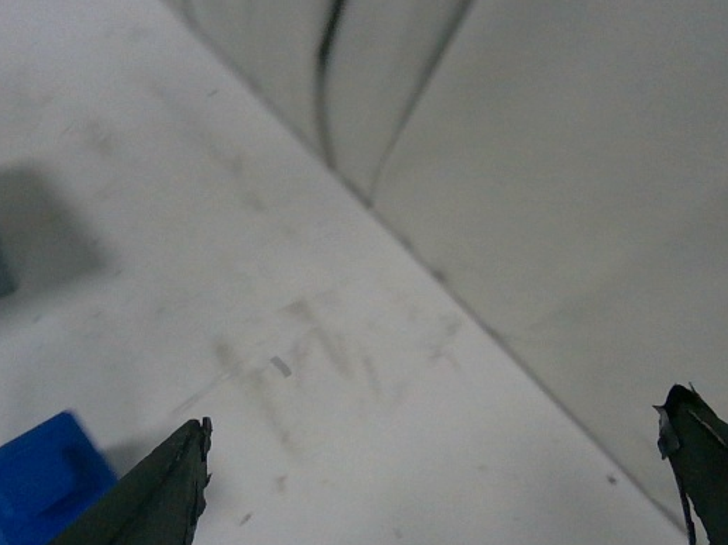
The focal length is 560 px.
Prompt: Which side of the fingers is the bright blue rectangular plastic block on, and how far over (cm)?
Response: 12.3 to the left

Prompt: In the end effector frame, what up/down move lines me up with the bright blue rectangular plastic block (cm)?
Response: 7.9 down

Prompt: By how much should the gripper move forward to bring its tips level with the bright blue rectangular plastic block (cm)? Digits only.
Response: 5.1

